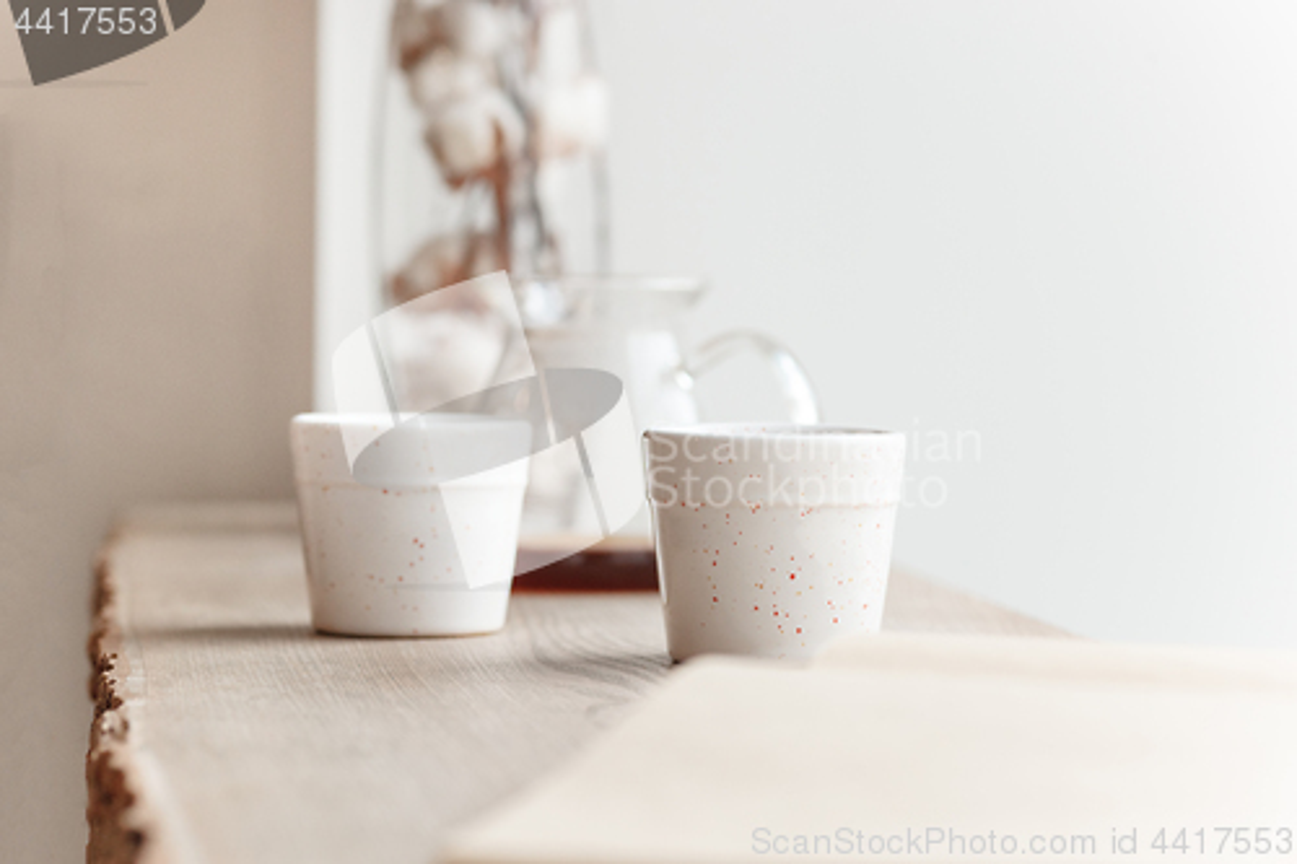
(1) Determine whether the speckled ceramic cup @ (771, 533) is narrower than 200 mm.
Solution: Yes
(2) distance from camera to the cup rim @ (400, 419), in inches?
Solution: About 29.1 in from the camera.
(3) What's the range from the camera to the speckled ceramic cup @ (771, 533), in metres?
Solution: It's about 0.658 m away.
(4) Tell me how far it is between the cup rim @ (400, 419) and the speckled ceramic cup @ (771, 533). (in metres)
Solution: Approximately 0.157 m.
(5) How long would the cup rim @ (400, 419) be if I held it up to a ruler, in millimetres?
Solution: It's 85 mm long.
